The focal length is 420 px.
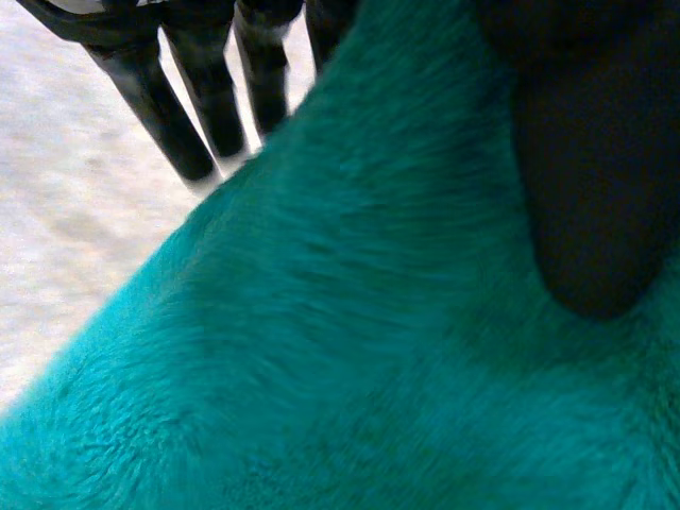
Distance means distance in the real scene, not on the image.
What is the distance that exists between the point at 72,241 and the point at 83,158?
0.100 meters

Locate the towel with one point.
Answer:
(350, 350)

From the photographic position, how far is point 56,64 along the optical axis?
47.5 cm

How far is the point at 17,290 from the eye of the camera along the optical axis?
448 mm

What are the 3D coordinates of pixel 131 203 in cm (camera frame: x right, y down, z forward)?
(-27.1, -7.1, 53.6)

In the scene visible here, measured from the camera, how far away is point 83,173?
0.495m

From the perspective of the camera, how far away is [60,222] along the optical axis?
478 mm

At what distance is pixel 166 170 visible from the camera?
570 millimetres

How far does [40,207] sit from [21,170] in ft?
0.140

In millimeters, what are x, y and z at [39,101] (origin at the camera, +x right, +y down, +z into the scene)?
(-338, -176, 464)

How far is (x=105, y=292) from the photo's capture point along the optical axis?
513mm

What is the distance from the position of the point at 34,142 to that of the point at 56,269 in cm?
14.3

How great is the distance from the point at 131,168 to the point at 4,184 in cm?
13.5

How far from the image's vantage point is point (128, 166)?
533mm

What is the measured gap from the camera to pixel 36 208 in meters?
0.461
